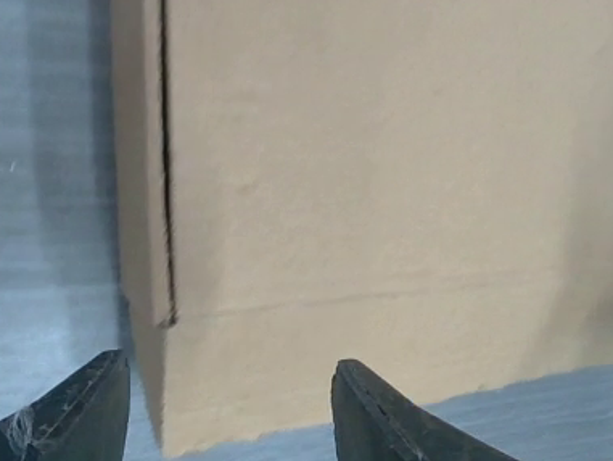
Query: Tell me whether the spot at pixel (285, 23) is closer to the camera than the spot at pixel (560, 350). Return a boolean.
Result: True
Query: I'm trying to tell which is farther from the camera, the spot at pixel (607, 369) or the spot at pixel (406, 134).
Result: The spot at pixel (607, 369).
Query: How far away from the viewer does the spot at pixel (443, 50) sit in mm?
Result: 241 mm.
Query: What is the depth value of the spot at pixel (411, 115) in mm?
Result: 239 mm.
